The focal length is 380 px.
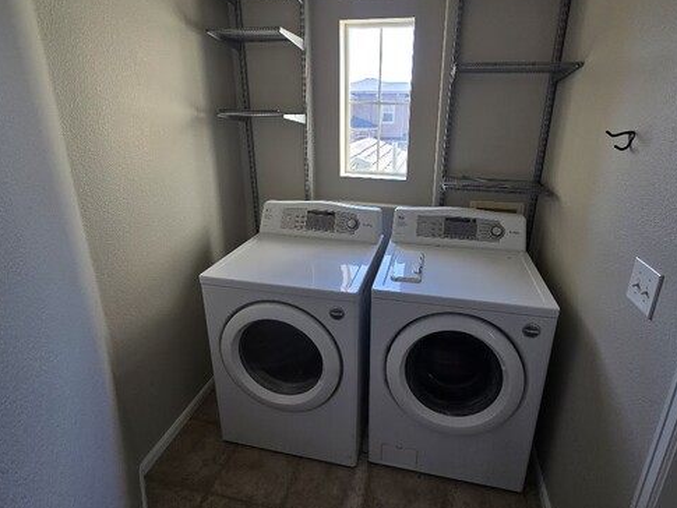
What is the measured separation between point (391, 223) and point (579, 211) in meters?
1.00

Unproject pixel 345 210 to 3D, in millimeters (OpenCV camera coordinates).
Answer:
(42, -233, 1926)

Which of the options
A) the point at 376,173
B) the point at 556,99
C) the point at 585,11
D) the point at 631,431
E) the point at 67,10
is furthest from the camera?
the point at 376,173

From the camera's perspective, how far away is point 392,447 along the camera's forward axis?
165cm

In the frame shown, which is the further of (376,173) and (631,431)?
(376,173)

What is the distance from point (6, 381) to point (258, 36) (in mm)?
1916

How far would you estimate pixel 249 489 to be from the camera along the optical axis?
1.64 m

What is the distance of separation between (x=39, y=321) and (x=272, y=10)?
75.1 inches

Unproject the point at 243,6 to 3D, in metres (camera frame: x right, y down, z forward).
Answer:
(-0.51, -1.34, 1.97)

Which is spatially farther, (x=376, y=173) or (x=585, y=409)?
(x=376, y=173)

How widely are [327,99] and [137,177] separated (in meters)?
1.09

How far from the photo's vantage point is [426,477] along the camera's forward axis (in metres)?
1.66

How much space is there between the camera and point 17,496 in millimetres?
597

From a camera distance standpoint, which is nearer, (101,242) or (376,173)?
(101,242)

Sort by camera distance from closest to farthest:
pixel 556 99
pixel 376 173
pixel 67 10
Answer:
pixel 67 10, pixel 556 99, pixel 376 173

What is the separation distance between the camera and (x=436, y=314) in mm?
1371

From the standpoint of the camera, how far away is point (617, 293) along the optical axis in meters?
1.06

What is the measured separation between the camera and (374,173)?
7.29 feet

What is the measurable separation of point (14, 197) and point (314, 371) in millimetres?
1308

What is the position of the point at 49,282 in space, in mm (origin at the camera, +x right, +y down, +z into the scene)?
(-536, 50, 731)

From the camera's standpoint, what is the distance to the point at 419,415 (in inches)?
59.7

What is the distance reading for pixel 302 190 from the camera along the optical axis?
2.26 meters

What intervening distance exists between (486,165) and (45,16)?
187 cm
